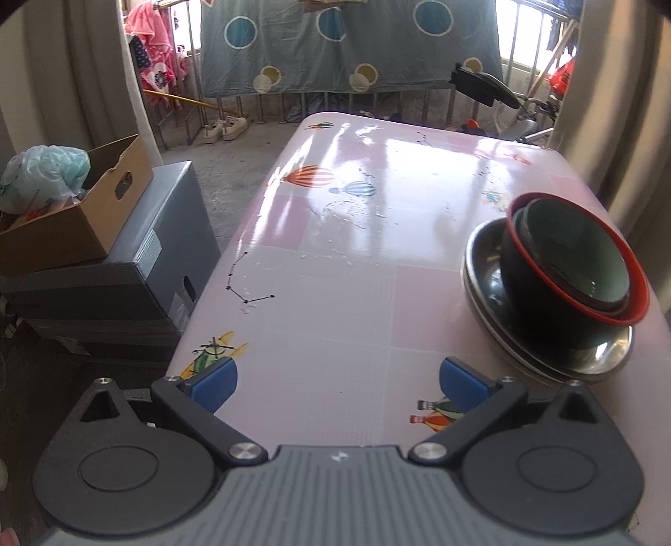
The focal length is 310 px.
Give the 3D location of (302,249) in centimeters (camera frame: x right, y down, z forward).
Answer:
(-4.0, -3.9, 35.2)

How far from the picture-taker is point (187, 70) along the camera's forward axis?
166.4 cm

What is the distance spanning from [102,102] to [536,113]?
1.86m

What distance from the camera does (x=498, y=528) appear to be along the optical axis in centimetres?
3.5

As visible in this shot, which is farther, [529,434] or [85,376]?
[85,376]

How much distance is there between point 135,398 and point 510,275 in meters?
0.25

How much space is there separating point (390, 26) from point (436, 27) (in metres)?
0.25

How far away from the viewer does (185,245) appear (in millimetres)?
670

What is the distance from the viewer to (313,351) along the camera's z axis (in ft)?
0.88

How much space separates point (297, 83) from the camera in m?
1.63

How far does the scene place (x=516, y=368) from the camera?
0.25 m

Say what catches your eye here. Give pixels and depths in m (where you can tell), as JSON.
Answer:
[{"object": "grey box", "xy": [139, 269], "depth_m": 0.472}, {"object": "pale plastic bag", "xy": [46, 177]}]

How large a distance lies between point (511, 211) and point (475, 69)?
5.558ft

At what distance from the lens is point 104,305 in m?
0.53

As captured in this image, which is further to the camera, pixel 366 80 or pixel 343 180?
pixel 366 80

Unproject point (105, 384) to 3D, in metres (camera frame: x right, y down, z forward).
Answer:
(-0.075, 0.032, 0.076)

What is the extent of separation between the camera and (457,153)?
20.63 inches

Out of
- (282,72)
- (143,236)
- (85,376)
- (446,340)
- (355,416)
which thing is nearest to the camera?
(355,416)
